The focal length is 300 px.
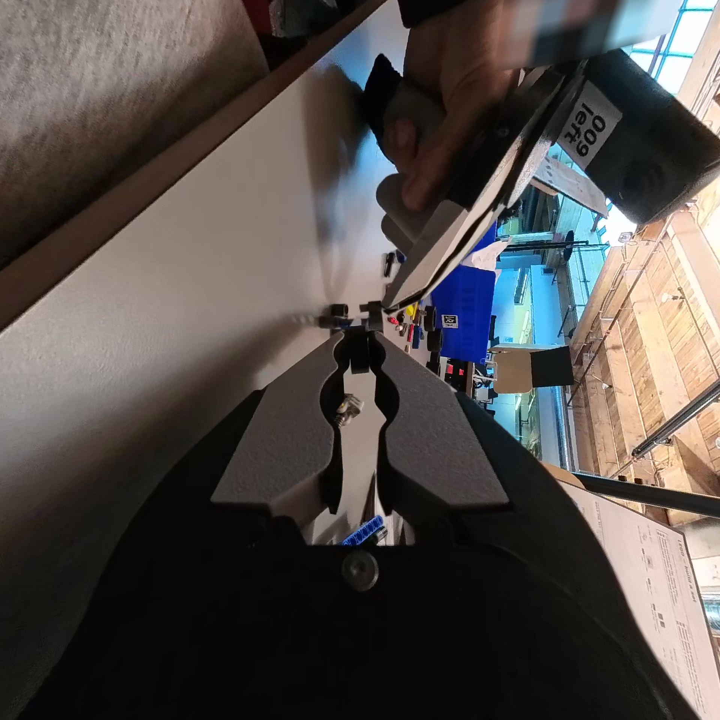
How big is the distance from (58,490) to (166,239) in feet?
0.222

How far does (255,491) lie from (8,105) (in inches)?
5.45

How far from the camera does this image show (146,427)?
0.278 ft

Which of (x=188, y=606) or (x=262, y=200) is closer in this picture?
(x=188, y=606)

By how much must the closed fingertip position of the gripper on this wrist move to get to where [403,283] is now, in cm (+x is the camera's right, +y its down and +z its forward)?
(2.4, -2.9, 1.7)

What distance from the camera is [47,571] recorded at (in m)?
0.067

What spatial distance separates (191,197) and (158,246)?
2.1 centimetres

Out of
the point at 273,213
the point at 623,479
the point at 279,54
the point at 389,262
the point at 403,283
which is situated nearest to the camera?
the point at 273,213

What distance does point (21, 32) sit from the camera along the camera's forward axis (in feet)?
0.316

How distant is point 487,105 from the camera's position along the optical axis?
15.3cm

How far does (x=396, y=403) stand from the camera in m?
0.091

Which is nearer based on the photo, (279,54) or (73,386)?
(73,386)

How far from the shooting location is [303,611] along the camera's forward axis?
0.148 feet

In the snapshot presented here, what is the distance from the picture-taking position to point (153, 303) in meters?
0.085

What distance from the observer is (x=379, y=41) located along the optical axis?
0.750 feet

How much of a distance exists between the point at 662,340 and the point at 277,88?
20.849 ft

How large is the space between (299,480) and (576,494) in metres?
0.668

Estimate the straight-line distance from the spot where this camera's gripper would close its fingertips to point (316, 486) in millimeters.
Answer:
95

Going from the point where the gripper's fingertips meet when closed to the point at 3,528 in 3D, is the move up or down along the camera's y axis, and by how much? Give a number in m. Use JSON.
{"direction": "down", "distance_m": 0.048}

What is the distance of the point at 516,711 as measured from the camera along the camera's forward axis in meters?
0.037

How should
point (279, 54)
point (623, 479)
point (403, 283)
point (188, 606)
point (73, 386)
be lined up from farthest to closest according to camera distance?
point (623, 479) > point (279, 54) > point (403, 283) > point (73, 386) > point (188, 606)

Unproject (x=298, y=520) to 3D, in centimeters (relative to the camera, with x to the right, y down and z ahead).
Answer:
(-1.4, 3.7, 7.0)

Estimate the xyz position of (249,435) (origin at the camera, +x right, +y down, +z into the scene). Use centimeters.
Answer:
(-2.9, 2.0, 7.9)

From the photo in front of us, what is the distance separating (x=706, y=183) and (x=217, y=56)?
0.256 metres

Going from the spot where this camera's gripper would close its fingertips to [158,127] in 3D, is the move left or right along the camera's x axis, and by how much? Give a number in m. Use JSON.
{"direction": "left", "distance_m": 0.088}

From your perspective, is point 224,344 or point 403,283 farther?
point 403,283

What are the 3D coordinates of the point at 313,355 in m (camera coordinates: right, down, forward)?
(-0.017, -0.002, 0.111)
